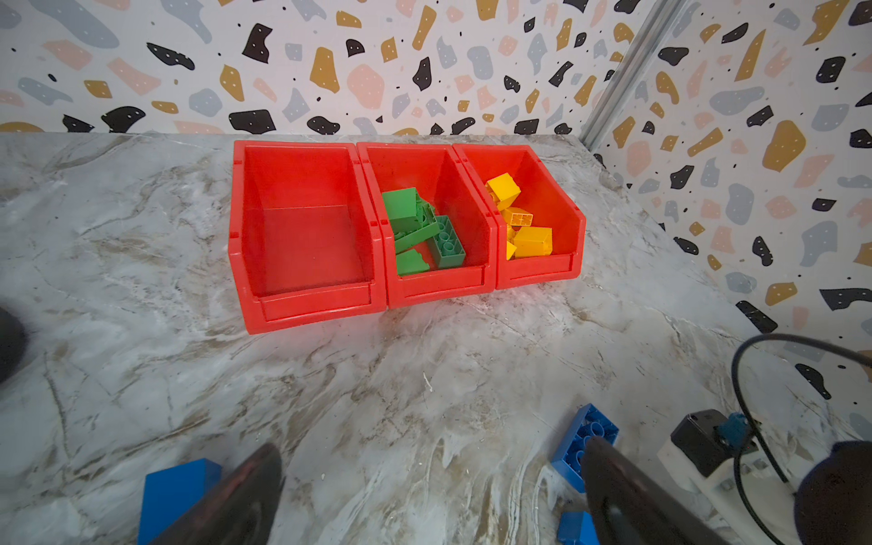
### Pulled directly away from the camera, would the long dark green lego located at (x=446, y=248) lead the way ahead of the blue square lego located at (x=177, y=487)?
yes

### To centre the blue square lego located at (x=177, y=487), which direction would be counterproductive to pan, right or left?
right

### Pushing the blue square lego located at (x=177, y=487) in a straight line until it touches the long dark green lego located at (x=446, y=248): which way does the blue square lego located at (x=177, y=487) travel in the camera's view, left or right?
right

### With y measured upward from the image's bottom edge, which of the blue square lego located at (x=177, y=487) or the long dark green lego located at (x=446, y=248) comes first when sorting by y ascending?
the blue square lego

